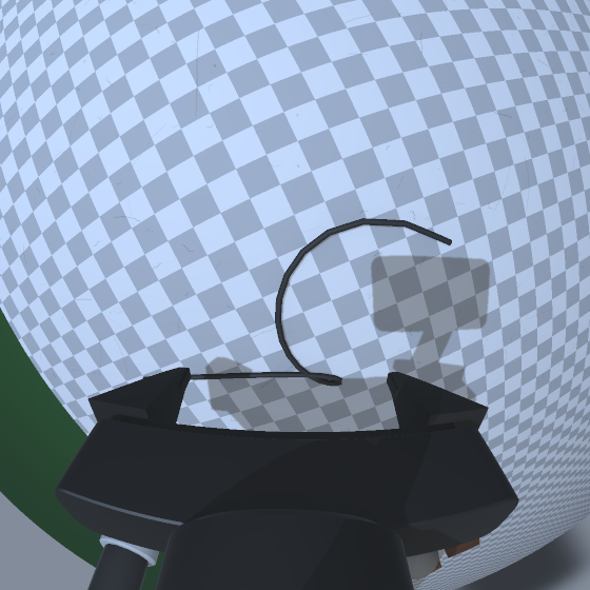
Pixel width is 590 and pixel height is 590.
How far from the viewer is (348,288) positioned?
167 mm

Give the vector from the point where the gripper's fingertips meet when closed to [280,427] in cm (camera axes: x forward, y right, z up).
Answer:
(5.5, -0.7, -5.3)

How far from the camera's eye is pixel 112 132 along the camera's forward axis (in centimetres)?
13.4

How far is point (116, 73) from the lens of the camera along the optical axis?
0.122 metres

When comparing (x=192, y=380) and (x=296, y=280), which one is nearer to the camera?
(x=296, y=280)

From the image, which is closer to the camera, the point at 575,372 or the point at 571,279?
the point at 571,279

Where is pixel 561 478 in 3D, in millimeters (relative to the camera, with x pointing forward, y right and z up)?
(266, 385, -266)

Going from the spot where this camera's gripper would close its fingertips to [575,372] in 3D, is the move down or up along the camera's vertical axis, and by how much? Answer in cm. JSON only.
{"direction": "down", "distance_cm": 3.2}

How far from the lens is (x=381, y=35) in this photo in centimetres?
11.7

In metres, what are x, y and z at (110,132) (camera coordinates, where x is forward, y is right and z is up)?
(0.134, -0.104, 0.092)

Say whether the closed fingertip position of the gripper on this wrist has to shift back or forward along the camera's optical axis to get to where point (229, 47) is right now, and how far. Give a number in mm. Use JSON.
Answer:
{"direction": "back", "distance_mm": 26}

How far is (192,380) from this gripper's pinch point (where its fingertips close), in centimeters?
7.9

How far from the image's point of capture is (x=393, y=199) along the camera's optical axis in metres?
0.150

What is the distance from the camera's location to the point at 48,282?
165mm

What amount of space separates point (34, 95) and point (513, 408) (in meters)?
0.436

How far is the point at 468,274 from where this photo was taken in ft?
0.537

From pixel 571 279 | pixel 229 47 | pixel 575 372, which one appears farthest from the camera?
pixel 575 372

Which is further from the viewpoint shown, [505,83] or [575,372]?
[575,372]

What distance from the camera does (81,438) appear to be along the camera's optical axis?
4.447 ft

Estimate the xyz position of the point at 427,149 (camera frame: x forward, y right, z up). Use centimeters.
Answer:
(14.0, 7.0, 7.7)

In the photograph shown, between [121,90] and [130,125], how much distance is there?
24mm

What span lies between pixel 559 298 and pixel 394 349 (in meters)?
0.141

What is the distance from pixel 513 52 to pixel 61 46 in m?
0.287

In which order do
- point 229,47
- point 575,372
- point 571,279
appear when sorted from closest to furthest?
1. point 229,47
2. point 571,279
3. point 575,372

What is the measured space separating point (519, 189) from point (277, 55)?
159mm

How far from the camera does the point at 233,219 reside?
0.154 meters

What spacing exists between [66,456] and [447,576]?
7.121 ft
